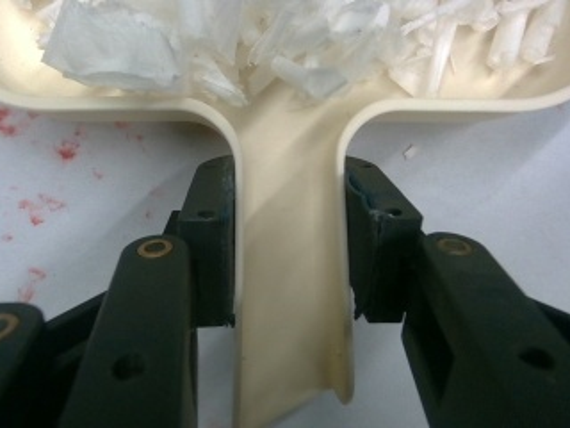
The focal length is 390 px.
farthest of the paper scraps at (154,45) and the spot at pixel (561,27): The spot at pixel (561,27).
farthest of the spot at pixel (403,266) and the spot at pixel (16,273): The spot at pixel (16,273).
camera range to the spot at pixel (230,104): 3.7 inches.
depth at the spot at pixel (325,22): 3.5 inches.
camera range to the spot at pixel (399,207): 3.0 inches.
depth to the spot at pixel (357,186): 3.4 inches.
